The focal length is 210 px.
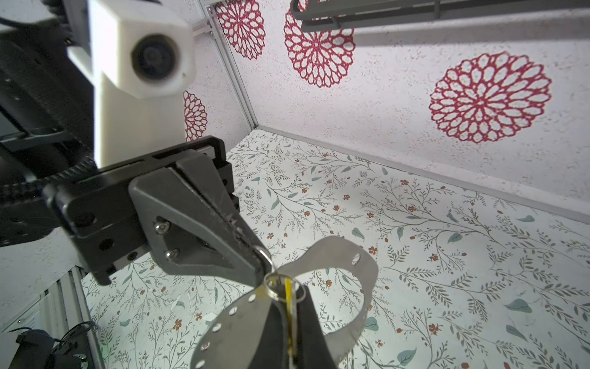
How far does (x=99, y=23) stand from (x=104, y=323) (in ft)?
2.074

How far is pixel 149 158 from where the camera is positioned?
12.7 cm

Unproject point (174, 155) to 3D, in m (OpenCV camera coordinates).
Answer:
(-0.077, -0.015, 0.133)

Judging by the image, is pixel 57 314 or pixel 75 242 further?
pixel 57 314

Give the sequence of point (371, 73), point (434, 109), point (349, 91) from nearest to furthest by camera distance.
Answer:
point (434, 109), point (371, 73), point (349, 91)

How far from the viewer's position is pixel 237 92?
82.7 cm

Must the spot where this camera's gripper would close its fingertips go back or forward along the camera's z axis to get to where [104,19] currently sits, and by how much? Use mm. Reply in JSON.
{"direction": "back", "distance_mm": 17}

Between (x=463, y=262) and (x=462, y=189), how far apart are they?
16.9 cm

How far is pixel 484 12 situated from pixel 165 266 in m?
0.423

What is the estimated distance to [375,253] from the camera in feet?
1.383

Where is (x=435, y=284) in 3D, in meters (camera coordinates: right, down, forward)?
(0.250, 0.172, 0.362)

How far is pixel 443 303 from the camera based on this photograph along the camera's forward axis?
1.120 ft

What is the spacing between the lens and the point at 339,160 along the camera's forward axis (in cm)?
62.7

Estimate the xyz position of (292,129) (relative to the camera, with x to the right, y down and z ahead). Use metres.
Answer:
(-0.005, -0.181, 0.802)

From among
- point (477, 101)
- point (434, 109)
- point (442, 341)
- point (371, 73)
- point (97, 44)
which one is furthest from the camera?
point (371, 73)

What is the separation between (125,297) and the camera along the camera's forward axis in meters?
0.493

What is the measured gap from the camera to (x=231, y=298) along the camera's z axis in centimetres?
43.3

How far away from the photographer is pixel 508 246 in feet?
1.221

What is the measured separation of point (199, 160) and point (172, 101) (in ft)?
0.117

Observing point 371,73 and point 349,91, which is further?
point 349,91

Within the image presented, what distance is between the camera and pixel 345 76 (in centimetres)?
53.6

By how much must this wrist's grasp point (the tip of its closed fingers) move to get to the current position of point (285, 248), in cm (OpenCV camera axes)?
(-1.6, 9.9, 38.3)

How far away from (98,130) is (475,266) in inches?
20.60

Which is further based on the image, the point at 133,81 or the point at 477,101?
the point at 477,101

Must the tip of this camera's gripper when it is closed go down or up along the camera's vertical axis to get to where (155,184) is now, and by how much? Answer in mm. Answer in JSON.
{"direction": "up", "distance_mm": 48}

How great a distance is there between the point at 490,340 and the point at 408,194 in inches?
10.57

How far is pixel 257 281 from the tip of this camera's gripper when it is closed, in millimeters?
19
